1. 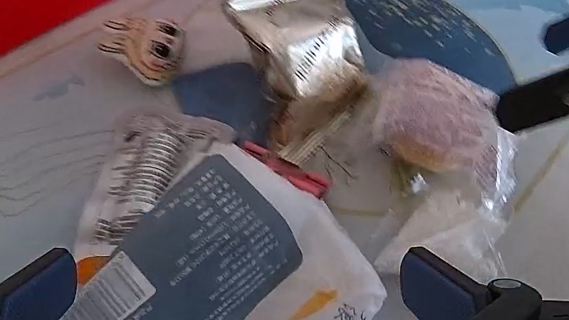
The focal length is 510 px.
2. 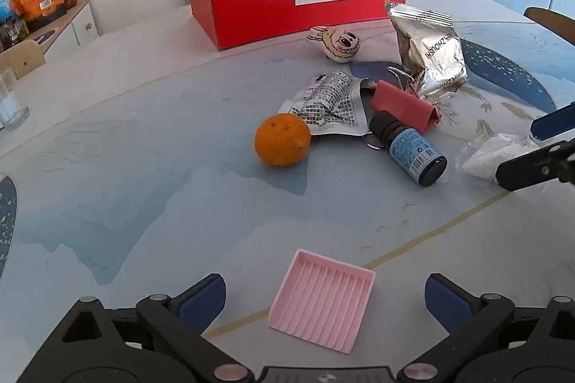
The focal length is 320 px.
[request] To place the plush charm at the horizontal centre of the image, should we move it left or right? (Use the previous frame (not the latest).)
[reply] right
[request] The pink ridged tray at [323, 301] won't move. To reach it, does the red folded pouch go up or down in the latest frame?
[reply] down
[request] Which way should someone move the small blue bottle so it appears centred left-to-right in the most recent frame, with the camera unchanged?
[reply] left
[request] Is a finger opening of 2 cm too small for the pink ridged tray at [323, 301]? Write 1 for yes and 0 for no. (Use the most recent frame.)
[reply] 1
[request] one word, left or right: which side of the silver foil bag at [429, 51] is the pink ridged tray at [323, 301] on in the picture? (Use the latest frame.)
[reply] left
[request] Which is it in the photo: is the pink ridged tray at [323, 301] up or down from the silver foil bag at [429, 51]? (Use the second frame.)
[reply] down
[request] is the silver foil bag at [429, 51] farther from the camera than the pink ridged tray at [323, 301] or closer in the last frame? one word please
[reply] farther
